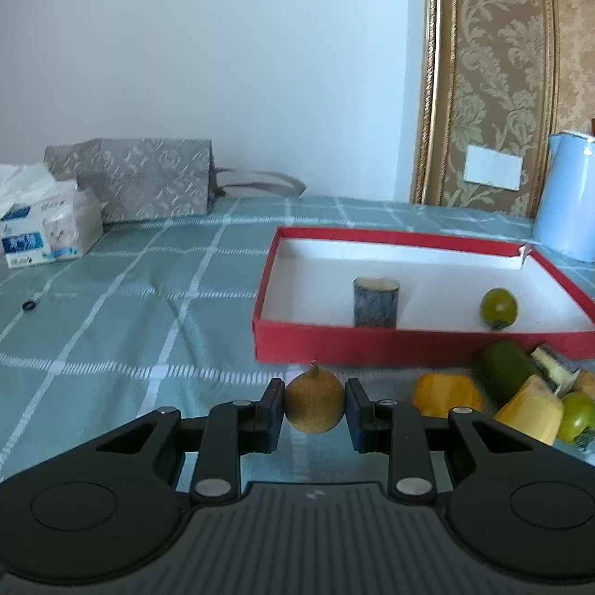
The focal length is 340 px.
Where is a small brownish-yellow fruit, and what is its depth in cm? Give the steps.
Location: (316, 395)
Opposite edges: (289, 421), (340, 383)
Apparent span = sqrt((340 - 289)**2 + (421 - 383)**2) = 64 px
True span ~ 2.6 cm
Depth = focal length * true span / apparent span = 340 * 2.6 / 64 = 13.8 cm
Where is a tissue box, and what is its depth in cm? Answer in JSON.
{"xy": [59, 228], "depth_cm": 32.4}
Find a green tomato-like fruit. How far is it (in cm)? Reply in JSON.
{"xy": [499, 308], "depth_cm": 26.1}
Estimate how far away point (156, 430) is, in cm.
8.1
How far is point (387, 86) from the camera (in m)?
0.676
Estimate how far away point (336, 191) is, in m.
0.793
